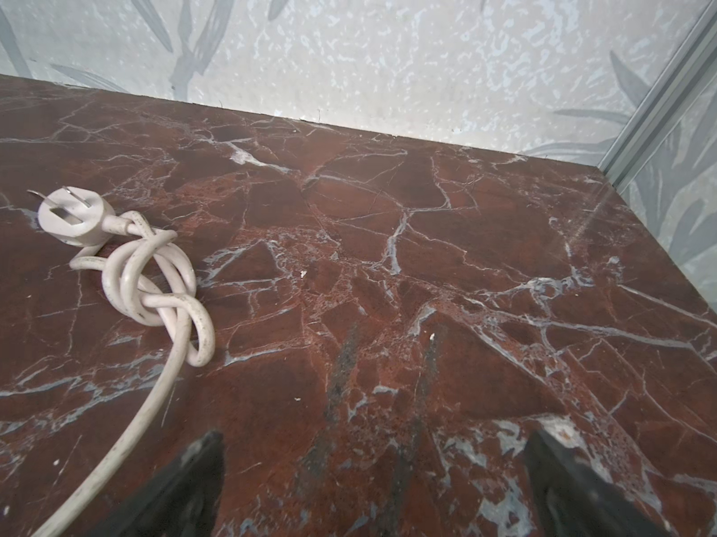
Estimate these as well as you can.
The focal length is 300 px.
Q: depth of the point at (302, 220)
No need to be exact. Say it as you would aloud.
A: Twenty-seven centimetres
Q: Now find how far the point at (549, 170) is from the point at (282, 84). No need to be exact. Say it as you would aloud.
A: Thirty-six centimetres
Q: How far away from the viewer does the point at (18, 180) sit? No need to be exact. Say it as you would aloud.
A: Twenty-seven centimetres
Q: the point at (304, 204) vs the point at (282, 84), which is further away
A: The point at (282, 84)
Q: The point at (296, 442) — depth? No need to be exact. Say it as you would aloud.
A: Sixteen centimetres
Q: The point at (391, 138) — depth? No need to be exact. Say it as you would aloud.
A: Thirty-eight centimetres
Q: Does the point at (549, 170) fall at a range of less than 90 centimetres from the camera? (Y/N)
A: Y
